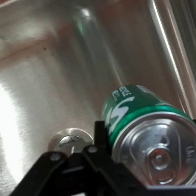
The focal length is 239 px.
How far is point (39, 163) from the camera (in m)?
0.111
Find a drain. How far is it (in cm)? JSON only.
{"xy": [70, 138], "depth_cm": 30.6}
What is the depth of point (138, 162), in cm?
13.9
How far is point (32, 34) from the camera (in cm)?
26.8
